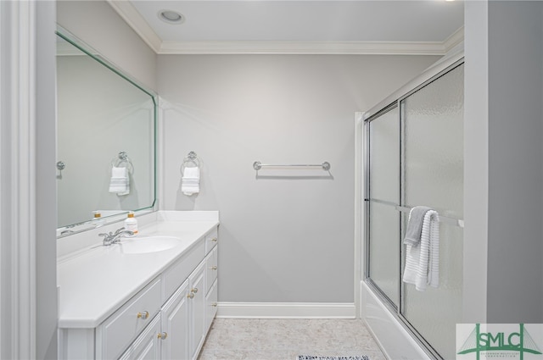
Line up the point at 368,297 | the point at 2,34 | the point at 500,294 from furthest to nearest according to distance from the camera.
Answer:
the point at 368,297
the point at 500,294
the point at 2,34

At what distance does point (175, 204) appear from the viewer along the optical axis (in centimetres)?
263

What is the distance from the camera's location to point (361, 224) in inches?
102

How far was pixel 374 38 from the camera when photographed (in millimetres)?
2479

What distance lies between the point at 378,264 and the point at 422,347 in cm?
82

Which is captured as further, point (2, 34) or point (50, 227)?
point (50, 227)

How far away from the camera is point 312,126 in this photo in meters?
2.60

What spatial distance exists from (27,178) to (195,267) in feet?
4.17

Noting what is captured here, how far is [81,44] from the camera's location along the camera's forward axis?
1.60 meters

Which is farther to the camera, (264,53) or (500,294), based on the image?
(264,53)

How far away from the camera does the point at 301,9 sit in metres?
2.07

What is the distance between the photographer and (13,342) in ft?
2.29

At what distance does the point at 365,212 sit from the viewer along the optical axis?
2.58 m

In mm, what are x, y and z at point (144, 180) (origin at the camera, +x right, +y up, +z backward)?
(-1026, -7, -2377)

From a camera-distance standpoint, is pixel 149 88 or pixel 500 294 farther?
pixel 149 88

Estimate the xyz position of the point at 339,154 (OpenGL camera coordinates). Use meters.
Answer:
(0.61, 0.23, -2.61)

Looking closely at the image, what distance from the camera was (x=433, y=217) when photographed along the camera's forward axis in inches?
56.9

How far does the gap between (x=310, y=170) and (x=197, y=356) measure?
5.39 feet

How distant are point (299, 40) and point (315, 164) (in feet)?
3.52

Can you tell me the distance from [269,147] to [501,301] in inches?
78.9

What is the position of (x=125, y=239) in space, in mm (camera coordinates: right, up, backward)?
(-938, -381, -1883)

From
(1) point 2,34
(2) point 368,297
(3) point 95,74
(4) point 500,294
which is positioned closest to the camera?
(1) point 2,34

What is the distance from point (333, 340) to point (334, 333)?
0.10 m
